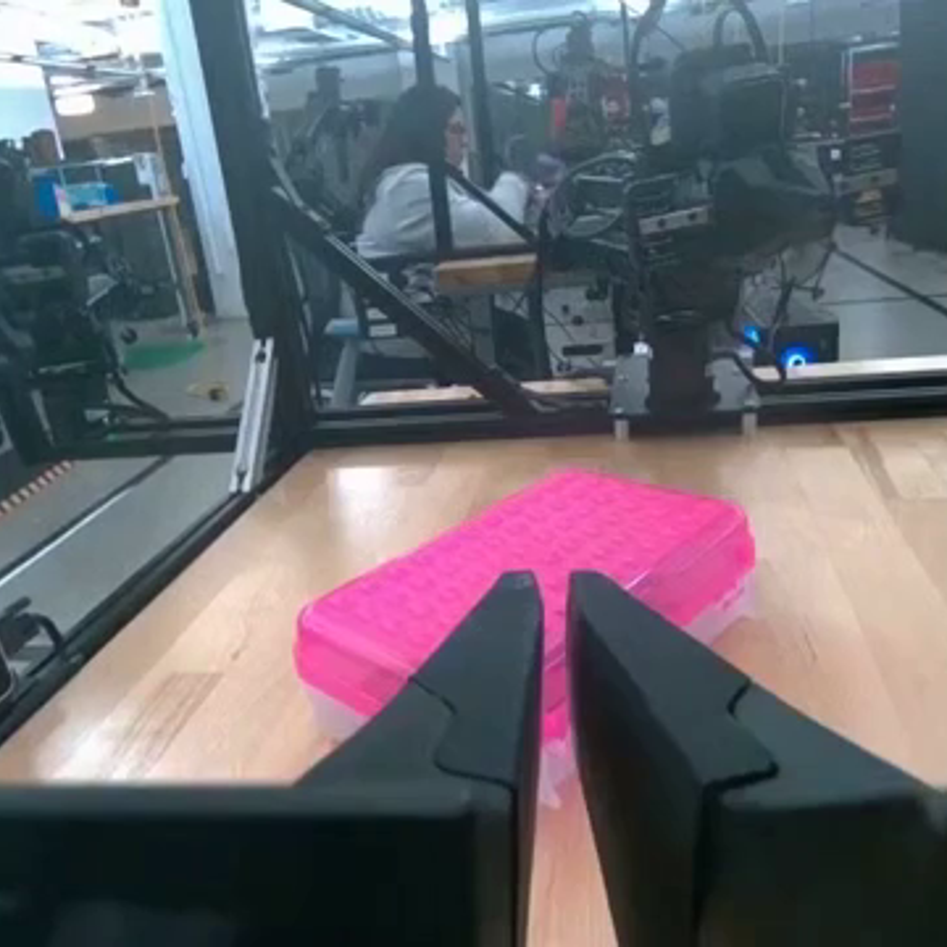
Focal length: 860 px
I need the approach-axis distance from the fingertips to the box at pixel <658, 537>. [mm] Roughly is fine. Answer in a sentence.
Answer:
Depth-wise, along the approach, the box at pixel <658, 537> lies in front of the fingers by 275 mm.
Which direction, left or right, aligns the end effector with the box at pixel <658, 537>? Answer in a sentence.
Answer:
Measured against the claw, the box at pixel <658, 537> lies right.
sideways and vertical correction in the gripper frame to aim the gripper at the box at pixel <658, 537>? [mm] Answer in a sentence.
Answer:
Aligning the claw with the box at pixel <658, 537> in the gripper's own frame takes 74 mm right and 118 mm down.
